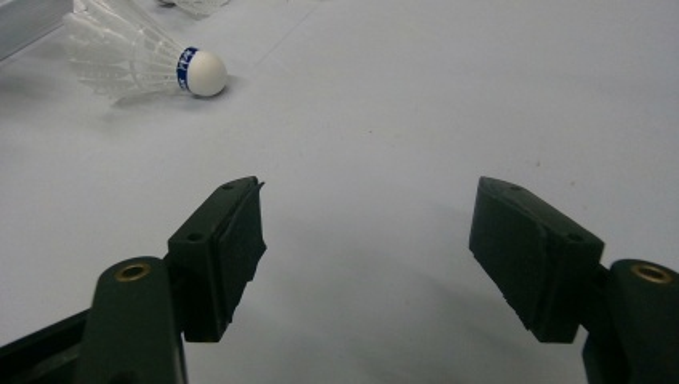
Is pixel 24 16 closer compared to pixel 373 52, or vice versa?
pixel 373 52

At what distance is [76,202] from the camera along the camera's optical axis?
6.78 inches

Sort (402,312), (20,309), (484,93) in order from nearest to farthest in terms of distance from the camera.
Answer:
(402,312), (20,309), (484,93)

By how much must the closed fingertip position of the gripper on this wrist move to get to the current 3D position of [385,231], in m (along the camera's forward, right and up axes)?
(0.020, 0.009, -0.008)

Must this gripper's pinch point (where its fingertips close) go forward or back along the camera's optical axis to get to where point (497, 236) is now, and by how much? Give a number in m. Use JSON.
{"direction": "back", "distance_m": 0.027}

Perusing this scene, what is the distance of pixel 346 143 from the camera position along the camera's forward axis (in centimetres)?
16.7

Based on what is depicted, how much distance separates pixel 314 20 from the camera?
0.839ft

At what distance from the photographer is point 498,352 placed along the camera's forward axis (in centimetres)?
10.0

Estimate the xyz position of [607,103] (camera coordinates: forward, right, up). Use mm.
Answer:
(158, 123, 40)

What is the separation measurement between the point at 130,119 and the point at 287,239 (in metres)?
0.145

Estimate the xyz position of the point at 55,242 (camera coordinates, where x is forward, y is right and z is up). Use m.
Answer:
(0.157, -0.129, -0.023)

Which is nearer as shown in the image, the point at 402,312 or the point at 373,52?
the point at 402,312

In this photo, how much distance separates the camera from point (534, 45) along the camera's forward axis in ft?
0.638

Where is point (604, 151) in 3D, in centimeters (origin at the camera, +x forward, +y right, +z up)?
(14.1, 10.8, 1.7)

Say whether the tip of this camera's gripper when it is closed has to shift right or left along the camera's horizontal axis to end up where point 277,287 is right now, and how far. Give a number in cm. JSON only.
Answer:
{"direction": "left", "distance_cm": 3.1}

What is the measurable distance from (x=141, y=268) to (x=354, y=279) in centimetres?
7.4

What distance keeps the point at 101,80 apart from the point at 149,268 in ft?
0.615

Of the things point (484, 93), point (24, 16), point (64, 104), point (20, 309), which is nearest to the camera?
point (20, 309)

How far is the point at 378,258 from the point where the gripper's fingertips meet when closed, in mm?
23

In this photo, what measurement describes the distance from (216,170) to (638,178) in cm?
17.7

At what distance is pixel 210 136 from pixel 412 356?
14.7cm

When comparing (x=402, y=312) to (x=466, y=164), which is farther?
(x=466, y=164)

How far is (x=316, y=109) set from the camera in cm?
18.8

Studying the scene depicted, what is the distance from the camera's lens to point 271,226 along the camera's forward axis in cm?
14.3

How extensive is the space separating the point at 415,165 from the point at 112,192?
0.148 m

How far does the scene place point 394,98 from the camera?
0.183 meters

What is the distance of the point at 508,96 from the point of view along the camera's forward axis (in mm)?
170
